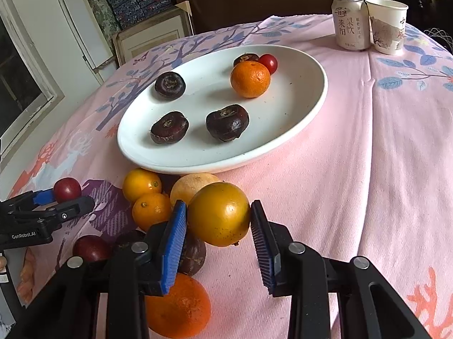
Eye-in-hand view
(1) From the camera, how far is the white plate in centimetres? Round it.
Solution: 24 centimetres.
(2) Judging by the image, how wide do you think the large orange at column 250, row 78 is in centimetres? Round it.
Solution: My estimate is 5 centimetres.
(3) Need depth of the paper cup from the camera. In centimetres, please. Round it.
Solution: Around 22 centimetres.
